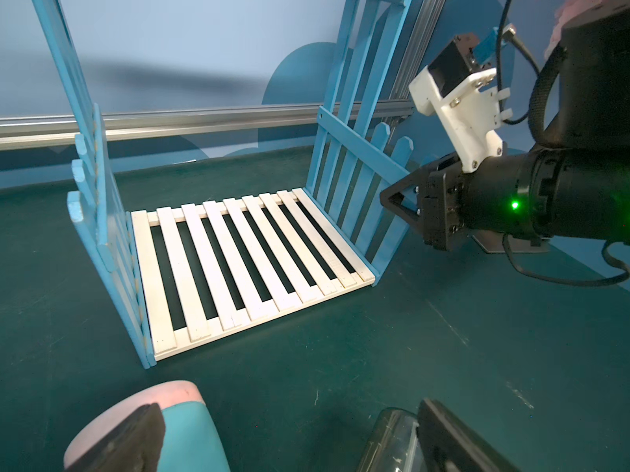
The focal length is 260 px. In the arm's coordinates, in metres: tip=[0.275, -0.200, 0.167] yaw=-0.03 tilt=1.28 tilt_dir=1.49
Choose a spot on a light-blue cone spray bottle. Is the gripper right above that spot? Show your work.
Light-blue cone spray bottle: pixel (184, 433)
Where the gripper would land: below the image
Error right in the image ≈ -0.050 m
Error up in the image ≈ 0.011 m
Image right, in the arm's axes = (cos(yaw), sin(yaw)) = (cos(-0.03), sin(-0.03)) = (1.000, -0.030)
Image up, in the arm's axes = (-sin(yaw), cos(yaw)) = (0.030, 1.000)
Move = error right × image right + error up × image up = -0.050 × (1.000, -0.030) + 0.011 × (0.030, 1.000) = (-0.050, 0.012) m
New position = tip + move = (0.275, -0.200) + (-0.050, 0.012) = (0.225, -0.188) m
Distance to move = √((-0.050)² + 0.012²) = 0.051 m
Lined up (within 0.02 m)? 0.051 ≥ 0.02, so no
